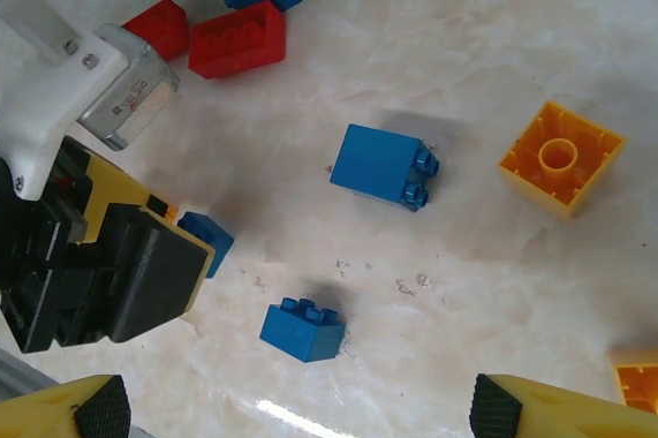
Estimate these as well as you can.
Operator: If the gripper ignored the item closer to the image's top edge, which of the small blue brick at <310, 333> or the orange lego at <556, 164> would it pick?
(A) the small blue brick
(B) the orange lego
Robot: A
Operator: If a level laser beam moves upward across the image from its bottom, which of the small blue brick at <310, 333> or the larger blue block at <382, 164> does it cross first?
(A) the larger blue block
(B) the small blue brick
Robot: B
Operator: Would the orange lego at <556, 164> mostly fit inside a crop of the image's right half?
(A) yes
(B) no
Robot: A
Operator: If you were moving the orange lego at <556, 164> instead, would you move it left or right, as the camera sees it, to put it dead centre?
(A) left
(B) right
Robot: A
